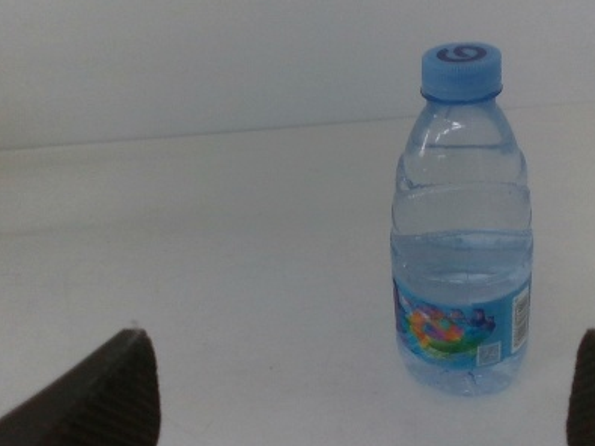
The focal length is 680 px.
If the ratio of the length of the bottle @ x=460, y=201 to the length of the blue cap @ x=460, y=64 were reported as less than 1, would that be an error?
Yes.
If the camera panned right, would the bottle @ x=460, y=201's distance from the centre of the view grow?
No.
Could the gripper sweep through the whole right half of the photo and hit the blue cap @ x=460, y=64?
Yes.
In a largest-first ranking, would it be wrong to place the blue cap @ x=460, y=64 behind the bottle @ x=460, y=201?
No.
